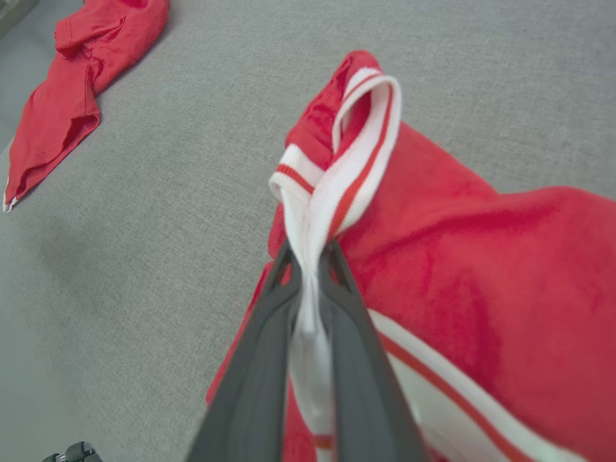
> Please compare the bench at (160, 224) and the spot at pixel (516, 103) and say which is nearer to the camera.
The spot at pixel (516, 103)
> Please compare the spot at pixel (101, 99) and the spot at pixel (545, 75) and say which is nearer to the camera.
The spot at pixel (545, 75)
> Please compare the spot at pixel (598, 142) and the spot at pixel (3, 172) and say which is nearer to the camera.
The spot at pixel (598, 142)
